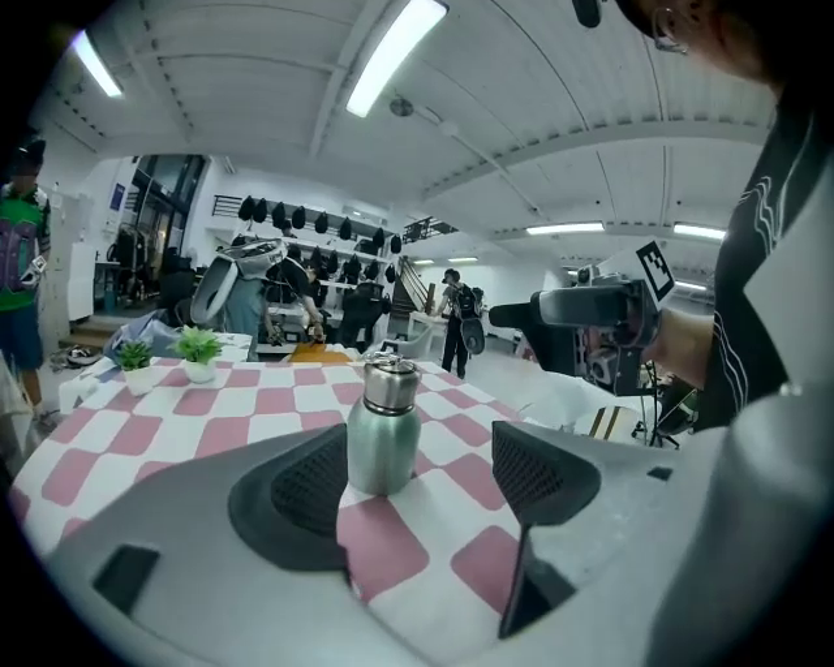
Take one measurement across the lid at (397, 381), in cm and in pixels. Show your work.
Real span ~ 4.5 cm
Edges: (365, 381), (418, 381)
Span in the image = 418 - 365 = 53 px
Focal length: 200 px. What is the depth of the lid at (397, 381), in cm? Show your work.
Depth = focal length * real span / span in the image = 200 * 4.5 / 53 = 17.0 cm
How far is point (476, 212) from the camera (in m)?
3.306
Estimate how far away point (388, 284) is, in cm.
277.0
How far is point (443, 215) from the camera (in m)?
3.383
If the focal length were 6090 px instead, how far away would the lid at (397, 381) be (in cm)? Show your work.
Depth = focal length * real span / span in the image = 6090 * 4.5 / 53 = 517.1 cm
